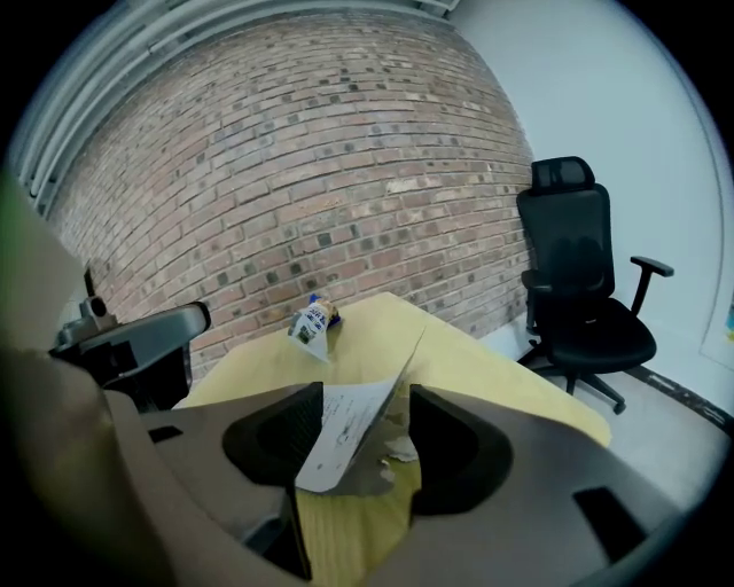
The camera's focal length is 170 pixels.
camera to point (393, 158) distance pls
Approximately 51.2 cm
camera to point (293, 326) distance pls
Approximately 27.9 cm
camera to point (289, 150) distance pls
Approximately 43.9 cm
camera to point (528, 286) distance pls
Approximately 48.7 cm
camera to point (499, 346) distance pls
Approximately 79.3 cm
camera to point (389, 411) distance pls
Approximately 16.7 cm
